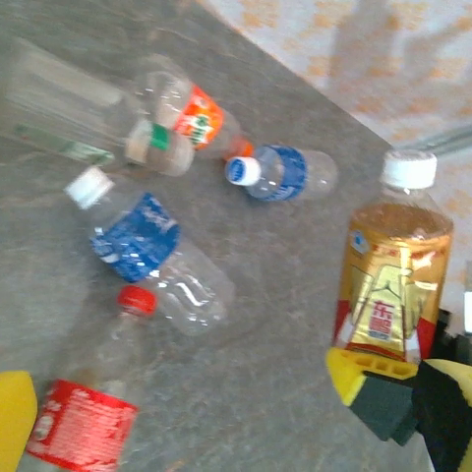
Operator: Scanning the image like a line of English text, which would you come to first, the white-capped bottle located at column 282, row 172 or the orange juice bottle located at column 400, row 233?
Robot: the white-capped bottle
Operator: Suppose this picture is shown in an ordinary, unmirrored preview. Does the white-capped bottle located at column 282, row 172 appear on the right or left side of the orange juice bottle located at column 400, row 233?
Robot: left
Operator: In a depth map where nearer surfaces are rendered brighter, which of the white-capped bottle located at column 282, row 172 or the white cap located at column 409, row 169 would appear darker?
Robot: the white-capped bottle
